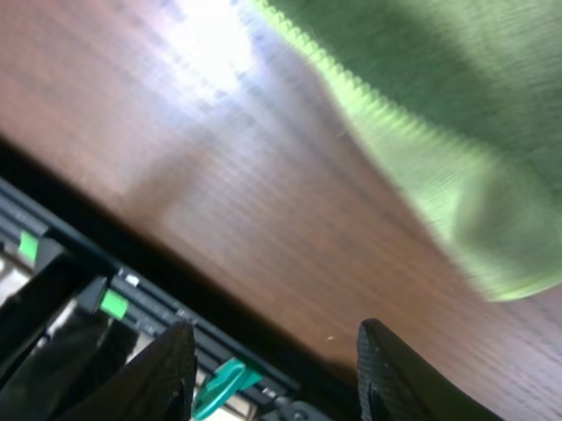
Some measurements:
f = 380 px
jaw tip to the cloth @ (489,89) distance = 4in
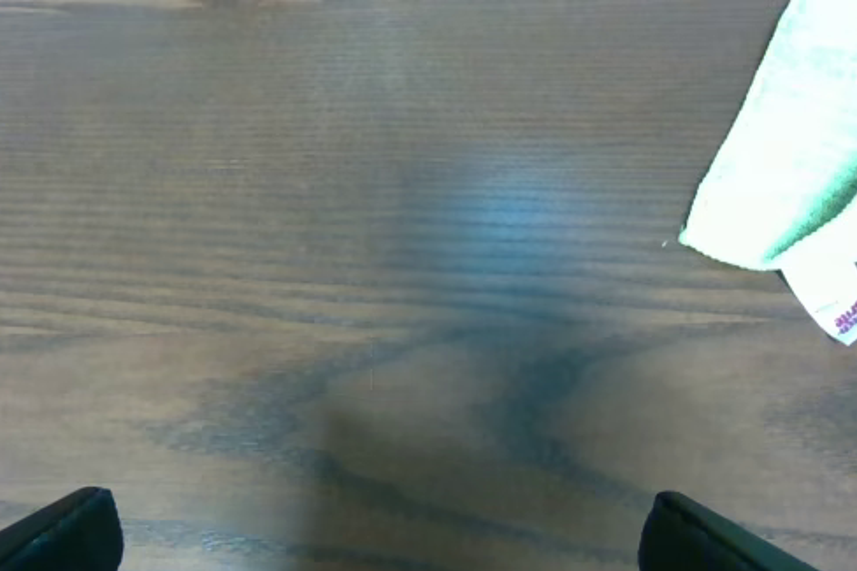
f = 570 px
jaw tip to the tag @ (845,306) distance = 8in
